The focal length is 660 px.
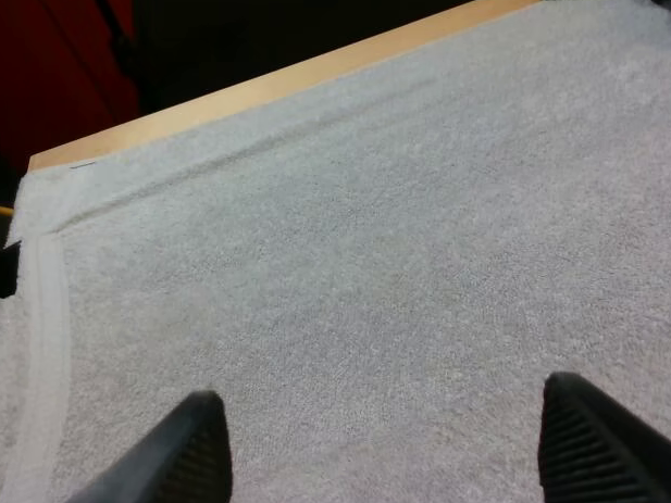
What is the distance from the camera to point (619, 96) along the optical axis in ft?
1.509

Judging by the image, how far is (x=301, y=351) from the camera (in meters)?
0.364

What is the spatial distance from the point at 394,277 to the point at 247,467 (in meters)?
0.137

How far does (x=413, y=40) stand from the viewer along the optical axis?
0.592 metres

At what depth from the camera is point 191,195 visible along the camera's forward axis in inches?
19.68

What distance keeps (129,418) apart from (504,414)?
19.8cm

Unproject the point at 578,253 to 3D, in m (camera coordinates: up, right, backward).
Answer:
(-0.001, 0.136, -0.369)

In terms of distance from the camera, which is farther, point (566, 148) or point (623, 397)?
point (566, 148)

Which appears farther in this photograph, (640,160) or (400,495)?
(640,160)

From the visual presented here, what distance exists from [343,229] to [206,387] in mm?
134

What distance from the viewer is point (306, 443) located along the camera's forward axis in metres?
0.320

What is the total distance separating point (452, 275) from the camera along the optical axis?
380 mm

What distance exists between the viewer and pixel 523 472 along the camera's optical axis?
0.283 metres

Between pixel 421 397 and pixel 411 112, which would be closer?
pixel 421 397

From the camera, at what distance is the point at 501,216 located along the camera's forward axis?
0.404 m

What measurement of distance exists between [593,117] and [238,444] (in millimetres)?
315

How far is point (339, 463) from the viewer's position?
0.307 metres

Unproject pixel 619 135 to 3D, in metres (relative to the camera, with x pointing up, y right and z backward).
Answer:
(0.075, 0.184, -0.430)

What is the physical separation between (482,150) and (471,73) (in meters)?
0.104

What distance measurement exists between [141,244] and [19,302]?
0.088 m

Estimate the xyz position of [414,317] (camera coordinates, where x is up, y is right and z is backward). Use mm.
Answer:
(-37, 44, -364)
